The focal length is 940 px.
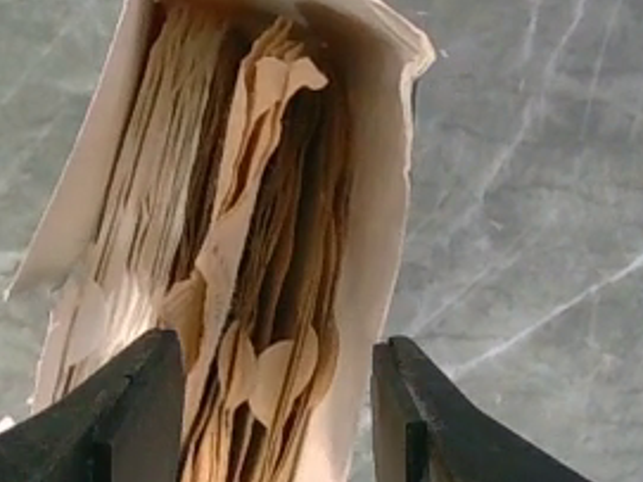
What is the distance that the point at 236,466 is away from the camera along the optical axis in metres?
0.189

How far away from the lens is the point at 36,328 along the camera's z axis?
0.951 ft

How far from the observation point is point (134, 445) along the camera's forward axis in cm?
11.0

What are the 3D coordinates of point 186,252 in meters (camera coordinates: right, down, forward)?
(-0.027, 0.002, 0.185)

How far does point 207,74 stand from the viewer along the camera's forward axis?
0.665ft

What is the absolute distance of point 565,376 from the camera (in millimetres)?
323

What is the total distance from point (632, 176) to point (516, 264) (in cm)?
4.9

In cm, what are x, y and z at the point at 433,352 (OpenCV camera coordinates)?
(3.7, 3.7, 31.3)

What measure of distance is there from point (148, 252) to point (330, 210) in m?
0.040

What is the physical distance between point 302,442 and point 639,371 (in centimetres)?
18.1

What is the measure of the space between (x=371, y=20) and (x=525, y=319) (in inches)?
6.85

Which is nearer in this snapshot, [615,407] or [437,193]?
[437,193]

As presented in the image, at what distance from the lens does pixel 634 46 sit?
303mm

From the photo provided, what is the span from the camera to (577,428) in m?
0.328

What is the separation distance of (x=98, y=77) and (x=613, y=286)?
0.183 meters

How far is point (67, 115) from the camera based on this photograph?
27.8cm

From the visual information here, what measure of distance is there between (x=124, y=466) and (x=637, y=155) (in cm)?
24.8

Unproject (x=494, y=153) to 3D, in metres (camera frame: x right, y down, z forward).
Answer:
(0.056, -0.028, 0.302)

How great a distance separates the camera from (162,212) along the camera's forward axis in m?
0.188
